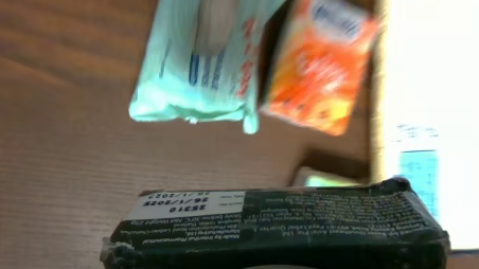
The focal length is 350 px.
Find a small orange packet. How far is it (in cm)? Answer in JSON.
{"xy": [329, 33], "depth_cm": 19.4}
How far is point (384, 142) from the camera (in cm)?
22.4
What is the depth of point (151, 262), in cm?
6.2
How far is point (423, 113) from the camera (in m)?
0.221
